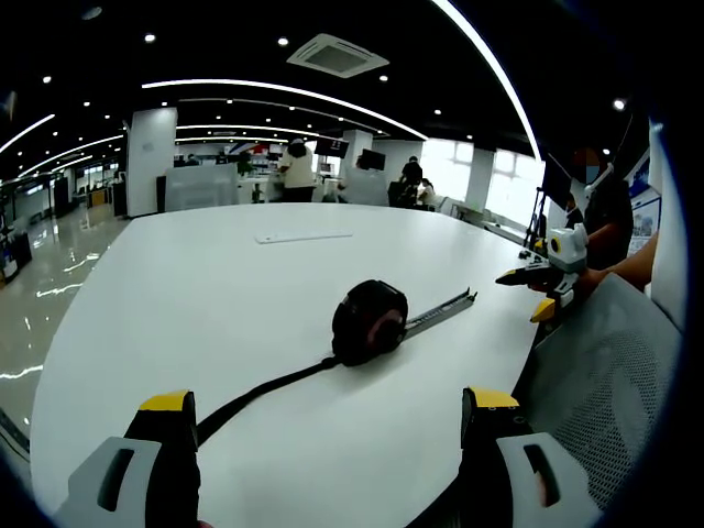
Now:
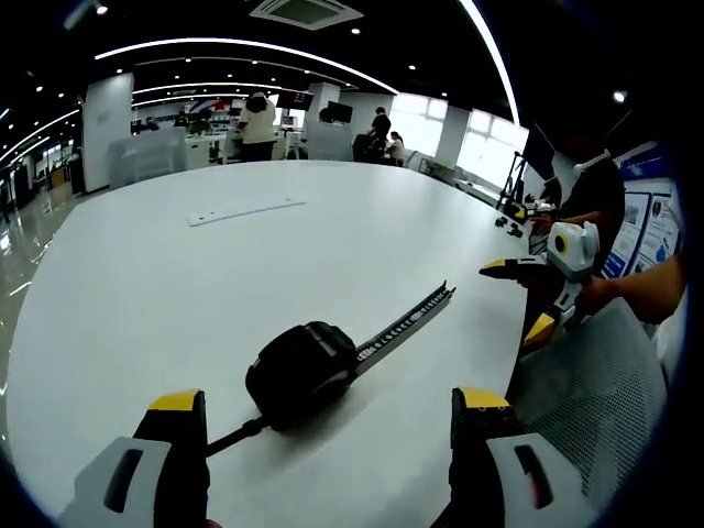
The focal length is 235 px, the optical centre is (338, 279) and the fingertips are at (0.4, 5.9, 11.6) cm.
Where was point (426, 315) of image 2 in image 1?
[453, 308]
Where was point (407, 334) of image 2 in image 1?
[439, 319]
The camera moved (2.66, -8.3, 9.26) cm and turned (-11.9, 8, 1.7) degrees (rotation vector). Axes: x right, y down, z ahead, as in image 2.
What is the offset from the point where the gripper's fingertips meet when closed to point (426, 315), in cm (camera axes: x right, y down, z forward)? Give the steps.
Same point in image 1: (453, 308)
Lens distortion: small
With the camera's turn undone = (453, 308) rotated by (11.9, -8, -1.7) degrees = (414, 256)
Disparity in y = 256 - 315 = -59 px
Pixels from centre = 256 - 279 = -23 px
Depth = (focal length * move down - pixels from centre * move ahead) / disparity = (235 * (-8.3) - (-23) * 9.26) / (-59) = (-1950.5 - (-212.98)) / (-59) = -1737.52 / (-59) = 29.4 cm
Right of the camera: about 11.6 cm
Down from the camera: about 4.8 cm
Offset = (right, down, depth) - fingertips = (11.6, 4.8, 29.4) - (0.4, 5.9, 11.6) = (11.2, -1.1, 17.8) cm
Would the fingertips close on that exact spot? no
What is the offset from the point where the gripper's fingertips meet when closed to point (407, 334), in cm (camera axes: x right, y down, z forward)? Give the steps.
Same point in image 1: (439, 319)
Lens distortion: small
With the camera's turn undone = (439, 319) rotated by (11.9, -8, -1.7) degrees = (401, 267)
Disparity in y = 267 - 334 = -67 px
Pixels from centre = 267 - 279 = -12 px
Depth = (focal length * move down - pixels from centre * move ahead) / disparity = (235 * (-8.3) - (-12) * 9.26) / (-67) = (-1950.5 - (-111.12)) / (-67) = -1839.38 / (-67) = 27.5 cm
Right of the camera: about 8.4 cm
Down from the camera: about 6.9 cm
Offset = (right, down, depth) - fingertips = (8.4, 6.9, 27.5) - (0.4, 5.9, 11.6) = (8.0, 1.0, 15.9) cm
Would the fingertips close on that exact spot? no
